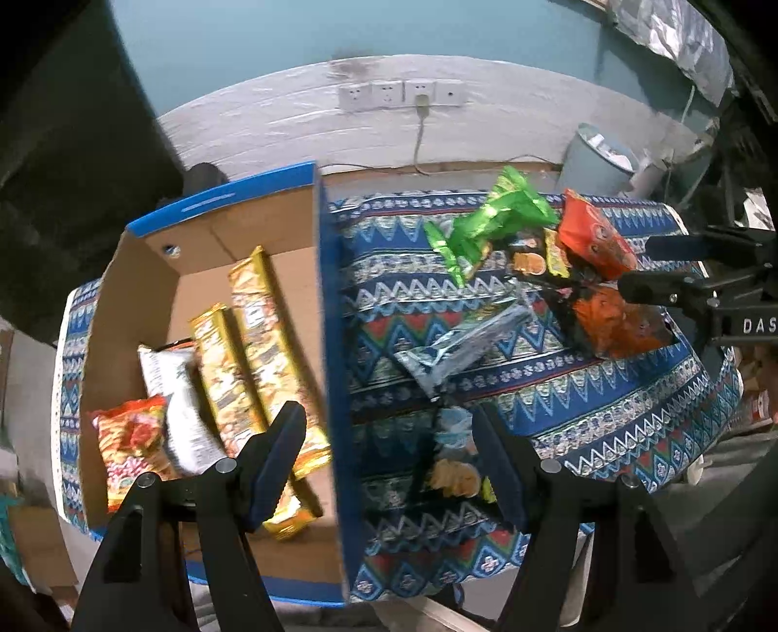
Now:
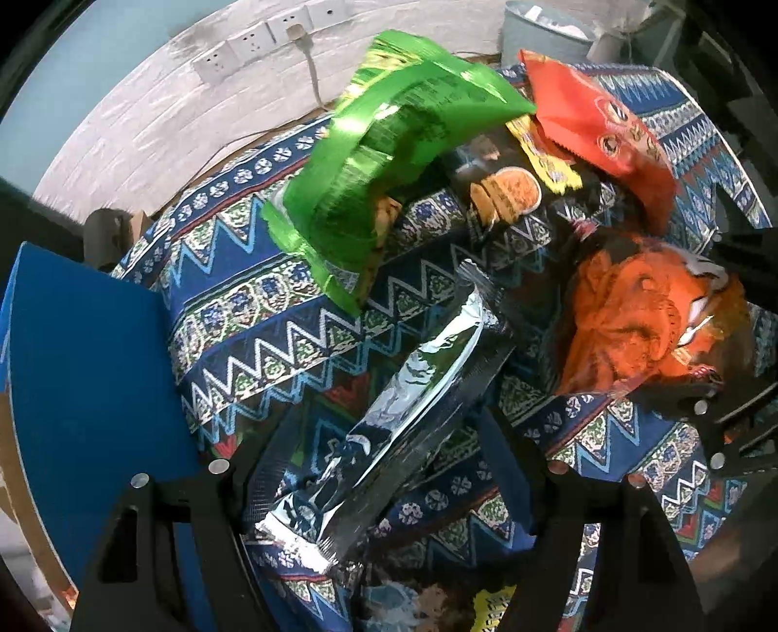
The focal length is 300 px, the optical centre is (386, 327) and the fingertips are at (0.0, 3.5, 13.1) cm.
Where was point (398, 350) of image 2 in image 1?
[475, 308]
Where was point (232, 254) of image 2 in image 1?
[403, 238]
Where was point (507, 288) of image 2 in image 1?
[528, 300]
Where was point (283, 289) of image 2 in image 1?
[428, 264]
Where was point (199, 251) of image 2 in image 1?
[384, 228]
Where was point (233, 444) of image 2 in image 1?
[386, 321]
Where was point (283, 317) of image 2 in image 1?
[429, 275]
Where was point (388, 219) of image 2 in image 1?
[487, 251]
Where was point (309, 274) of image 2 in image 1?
[443, 263]
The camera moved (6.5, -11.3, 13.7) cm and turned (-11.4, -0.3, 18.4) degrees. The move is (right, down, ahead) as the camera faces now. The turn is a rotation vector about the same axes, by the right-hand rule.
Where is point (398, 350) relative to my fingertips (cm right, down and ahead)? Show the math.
In image 1: (475, 308)
Lens distortion: small
Corrected for the turn = (475, 308) rotated by (11.4, 0.3, -18.4) degrees = (460, 218)
Parallax in y = 218 − 350 = -132 px
Pixels from centre = 218 − 327 = -109 px
Depth = (focal length × move down − pixels from centre × move ahead) ÷ parallax = (300 × (-11.3) − (-109) × 13.7) ÷ (-132) = (-3390 − (-1493.3)) ÷ (-132) = -1896.7 ÷ (-132) = 14.4 cm
Right of the camera = (x − centre x) × depth ÷ focal length = (398 − 386) × 14.4 ÷ 300 = 0.6 cm
Down from the camera = (y − centre y) × depth ÷ focal length = (350 − 327) × 14.4 ÷ 300 = 1.1 cm
Offset = (right, down, depth) − fingertips = (0.6, 1.1, 14.4) − (0.0, 3.5, 13.1) = (0.6, -2.4, 1.3) cm
Would closing now pinch that exact spot? no
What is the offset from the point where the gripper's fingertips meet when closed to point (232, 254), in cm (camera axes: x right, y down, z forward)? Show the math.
In image 1: (403, 238)
Lens distortion: too large to triangulate
Estimated depth ≈ 14.5 cm
Right of the camera ≈ -8.4 cm
Down from the camera ≈ -4.0 cm
Offset = (right, down, depth) − fingertips = (-8.4, -4.0, 14.5) − (0.0, 3.5, 13.1) = (-8.4, -7.5, 1.4) cm
Would closing now pinch that exact spot? no
